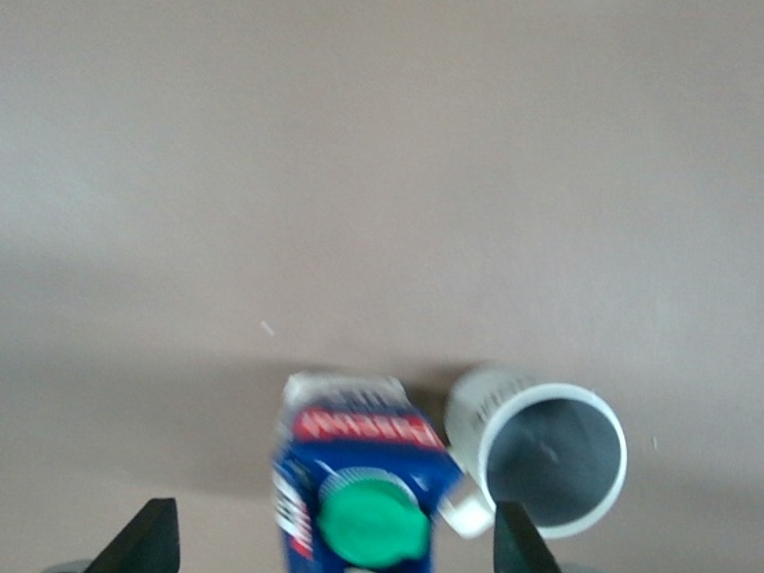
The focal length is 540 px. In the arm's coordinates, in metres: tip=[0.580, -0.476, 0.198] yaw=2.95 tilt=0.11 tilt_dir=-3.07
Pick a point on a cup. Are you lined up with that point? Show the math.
Cup: at (552, 456)
Going straight down, the gripper lands at: (330, 476)
Gap right in the image ≈ 0.145 m
Gap up in the image ≈ -0.032 m, ignoring height (the point only appears above the landing spot because of the viewpoint)
Image right, in the arm's axes = (cos(yaw), sin(yaw)) = (cos(2.95), sin(2.95)) = (-0.982, 0.190)
Image up, in the arm's axes = (-sin(yaw), cos(yaw)) = (-0.190, -0.982)
Move = gap right × image right + gap up × image up = 0.145 × (-0.982, 0.190) + (-0.032) × (-0.190, -0.982) = (-0.136, 0.059) m
Target = tip + move = (0.580, -0.476) + (-0.136, 0.059) = (0.444, -0.417) m
Distance to move = √((-0.136)² + 0.059²) = 0.148 m
Lined up (within 0.02 m)? 0.148 ≥ 0.02, so no
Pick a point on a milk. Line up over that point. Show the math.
Milk: at (363, 523)
Going straight down, the gripper lands at: (330, 476)
Gap right in the image ≈ 0.012 m
Gap up in the image ≈ -0.018 m
Image right, in the arm's axes = (cos(yaw), sin(yaw)) = (cos(2.95), sin(2.95)) = (-0.982, 0.190)
Image up, in the arm's axes = (-sin(yaw), cos(yaw)) = (-0.190, -0.982)
Move = gap right × image right + gap up × image up = 0.012 × (-0.982, 0.190) + (-0.018) × (-0.190, -0.982) = (-0.008, 0.020) m
Target = tip + move = (0.580, -0.476) + (-0.008, 0.020) = (0.572, -0.456) m
Distance to move = √((-0.008)² + 0.020²) = 0.022 m
Lined up before the move (within 0.02 m)? 0.022 ≥ 0.02, so no
